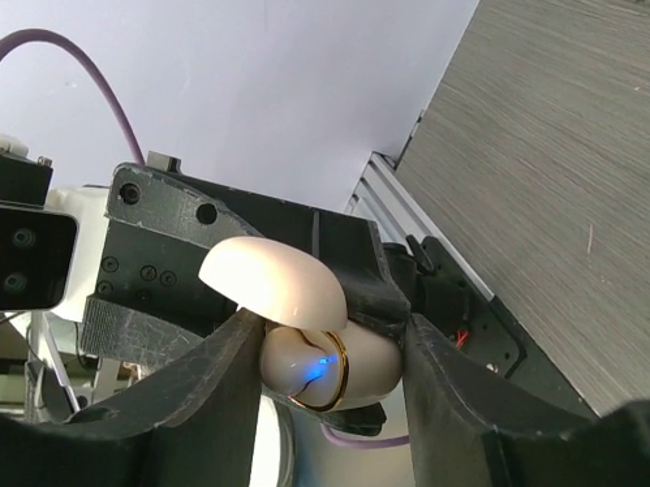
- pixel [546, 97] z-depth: 47.9 cm
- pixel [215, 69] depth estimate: 63.8 cm
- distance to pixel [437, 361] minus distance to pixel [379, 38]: -57.1 cm
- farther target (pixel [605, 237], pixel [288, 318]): Pixel [605, 237]
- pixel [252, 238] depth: 13.3 cm
